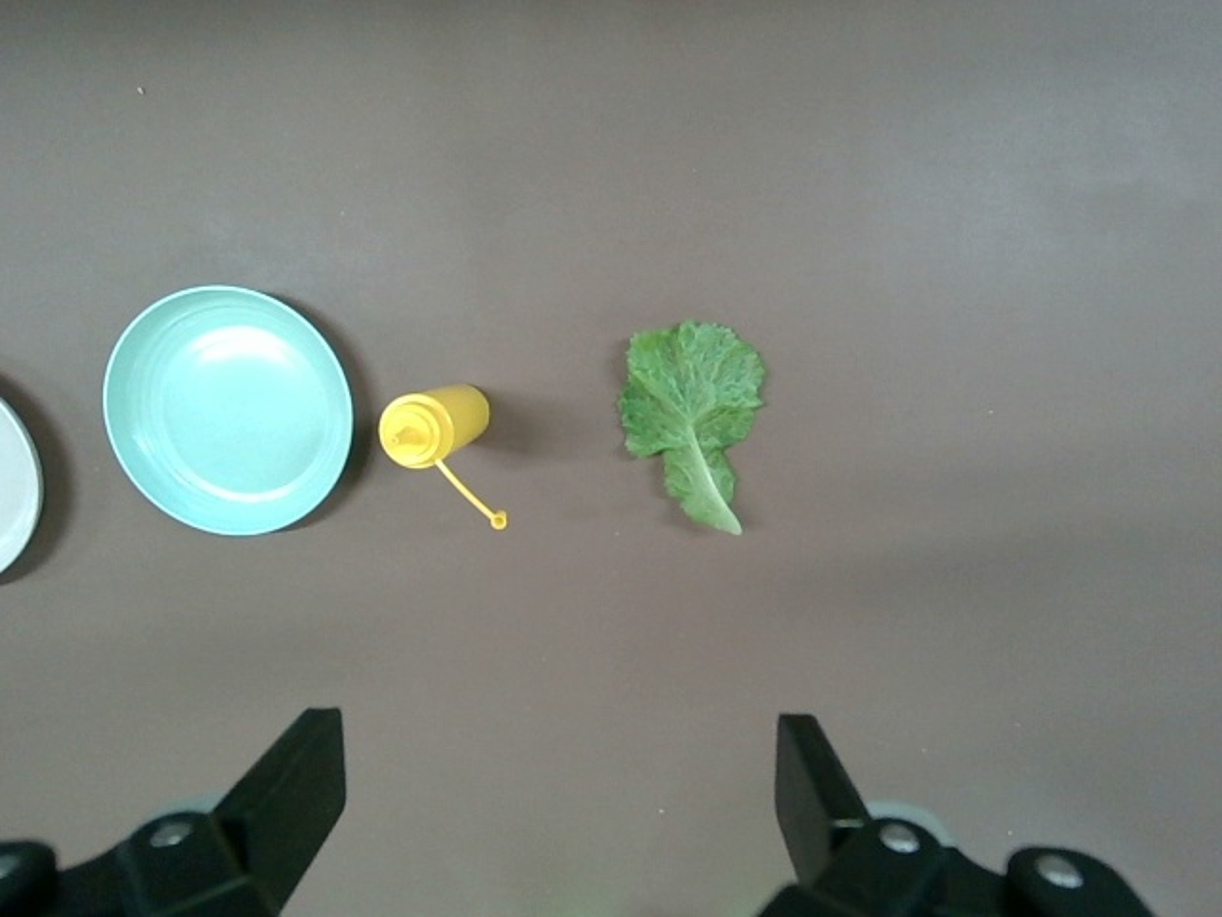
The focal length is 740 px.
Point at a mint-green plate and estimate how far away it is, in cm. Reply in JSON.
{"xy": [226, 400], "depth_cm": 60.1}
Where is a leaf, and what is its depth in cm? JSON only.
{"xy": [690, 400], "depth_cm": 58.4}
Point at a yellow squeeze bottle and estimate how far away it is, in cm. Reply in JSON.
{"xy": [422, 428], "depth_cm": 45.7}
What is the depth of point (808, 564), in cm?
62.6
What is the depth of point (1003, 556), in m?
0.623
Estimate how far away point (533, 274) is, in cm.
58.7
